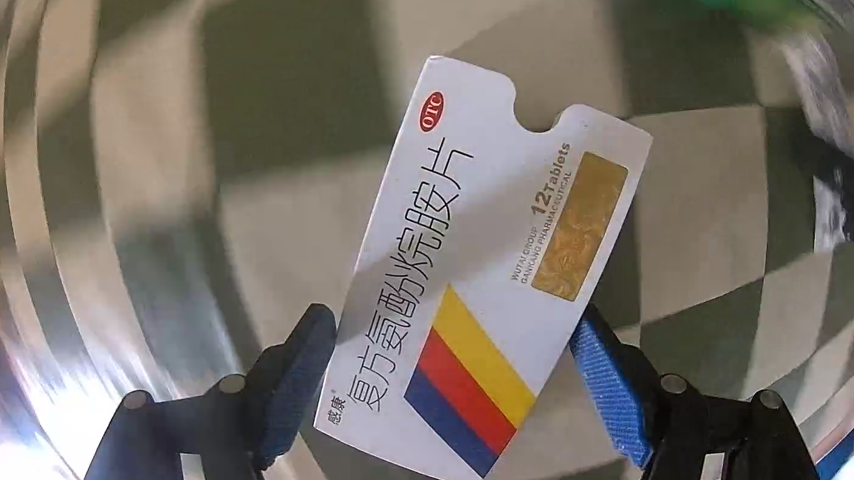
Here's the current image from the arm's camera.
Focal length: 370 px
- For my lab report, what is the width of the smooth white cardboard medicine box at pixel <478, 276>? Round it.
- I'd estimate 3 inches.
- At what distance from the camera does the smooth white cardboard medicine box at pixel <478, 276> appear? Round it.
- 4 inches, roughly.
